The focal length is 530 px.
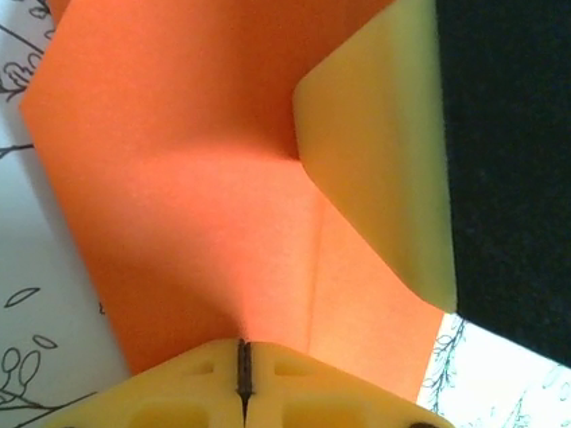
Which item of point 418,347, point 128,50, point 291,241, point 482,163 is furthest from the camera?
point 418,347

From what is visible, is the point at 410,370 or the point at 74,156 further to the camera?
the point at 410,370

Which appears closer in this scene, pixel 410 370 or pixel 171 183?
pixel 171 183

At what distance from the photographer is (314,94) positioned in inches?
3.04

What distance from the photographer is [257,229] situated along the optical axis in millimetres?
91

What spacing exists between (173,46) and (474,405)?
12.5 centimetres

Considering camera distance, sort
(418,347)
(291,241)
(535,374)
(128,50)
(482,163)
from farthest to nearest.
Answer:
1. (535,374)
2. (418,347)
3. (291,241)
4. (128,50)
5. (482,163)

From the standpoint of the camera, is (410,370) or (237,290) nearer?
(237,290)

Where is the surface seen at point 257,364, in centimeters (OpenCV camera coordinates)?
(-0.4, 2.3, 8.2)

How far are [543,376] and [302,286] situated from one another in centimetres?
11.1

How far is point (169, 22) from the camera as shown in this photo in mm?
77

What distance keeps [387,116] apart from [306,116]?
0.081ft

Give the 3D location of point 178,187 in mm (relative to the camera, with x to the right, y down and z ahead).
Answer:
(-17, -4, 82)

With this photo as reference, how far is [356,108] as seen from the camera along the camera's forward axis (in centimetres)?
6.5

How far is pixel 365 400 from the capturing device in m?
0.073

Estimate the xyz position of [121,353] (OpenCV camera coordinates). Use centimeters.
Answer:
(-2.6, 2.2, 8.4)

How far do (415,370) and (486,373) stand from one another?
0.038 metres

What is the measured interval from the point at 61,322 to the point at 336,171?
0.047 metres

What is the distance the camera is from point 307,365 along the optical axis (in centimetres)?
8.2

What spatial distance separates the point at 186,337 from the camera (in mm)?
88

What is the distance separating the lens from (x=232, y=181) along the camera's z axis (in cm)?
8.7

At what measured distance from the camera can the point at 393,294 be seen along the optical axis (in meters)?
0.115
